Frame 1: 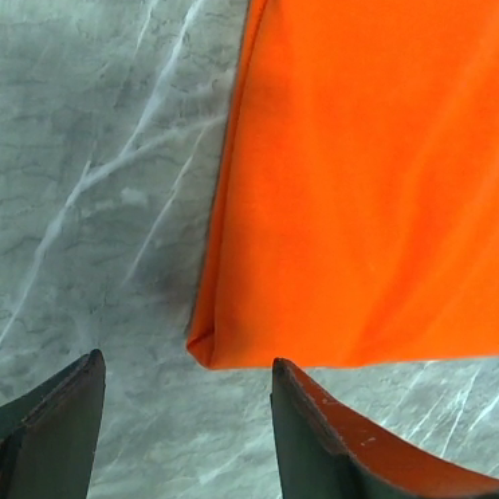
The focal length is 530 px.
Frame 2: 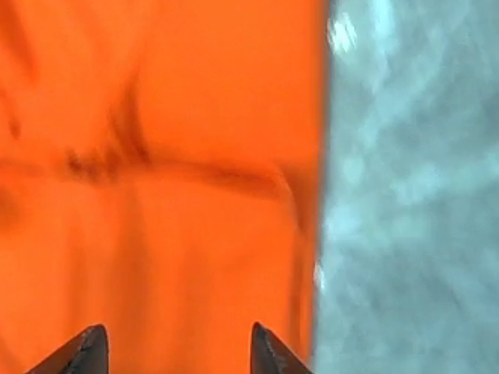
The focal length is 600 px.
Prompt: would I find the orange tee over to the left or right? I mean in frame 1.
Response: right

